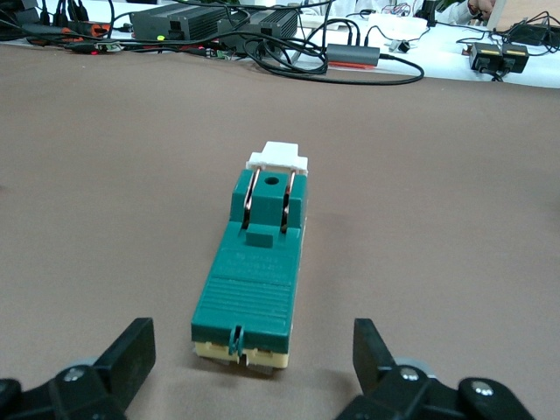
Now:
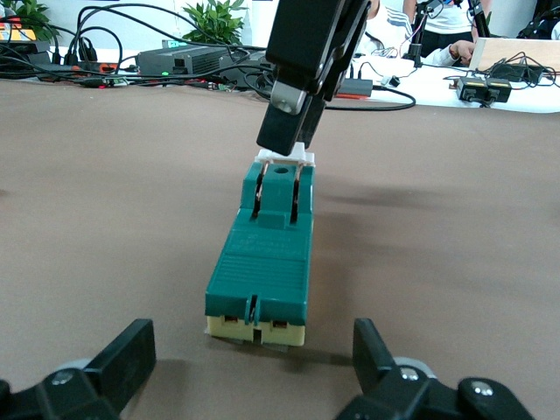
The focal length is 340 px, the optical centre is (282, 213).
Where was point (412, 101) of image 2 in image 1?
[420, 73]
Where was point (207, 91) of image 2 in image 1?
[205, 59]
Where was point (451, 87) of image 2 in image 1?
[464, 52]
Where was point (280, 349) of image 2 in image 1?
[264, 371]
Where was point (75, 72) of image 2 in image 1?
[66, 35]
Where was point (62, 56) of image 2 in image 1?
[51, 13]
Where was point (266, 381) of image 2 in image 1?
[250, 406]
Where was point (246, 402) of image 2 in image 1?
out of view
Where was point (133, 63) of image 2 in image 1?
[127, 21]
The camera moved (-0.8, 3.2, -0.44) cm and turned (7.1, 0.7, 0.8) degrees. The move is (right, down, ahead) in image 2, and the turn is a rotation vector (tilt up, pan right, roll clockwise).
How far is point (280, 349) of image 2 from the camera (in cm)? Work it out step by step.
Same point in image 1: (264, 371)
Lens distortion: small
With the camera's turn undone = (264, 371) rotated by (-7.1, -0.7, -0.8) degrees = (261, 426)
Shift in y = 426 - 349 = 77 px
Pixels from centre = 426 - 213 = 213 px
Depth = (focal length · move down - pixels from centre · move ahead) / shift = (340 · 3.2 - 213 · (-0.44)) / 77 = (1088 - (-93.72)) / 77 = 1181.72 / 77 = 15.3 cm
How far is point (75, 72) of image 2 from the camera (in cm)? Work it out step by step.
Same point in image 1: (66, 35)
Lens distortion: small
With the camera's turn undone = (66, 35) rotated by (-7.1, -0.7, -0.8) degrees = (70, 87)
Shift in y = 87 - 72 = 15 px
Pixels from centre = 87 - 213 = -126 px
Depth = (focal length · move down - pixels from centre · move ahead) / shift = (340 · 3.2 - (-126) · (-0.44)) / 15 = (1088 - 55.44) / 15 = 1032.56 / 15 = 68.8 cm
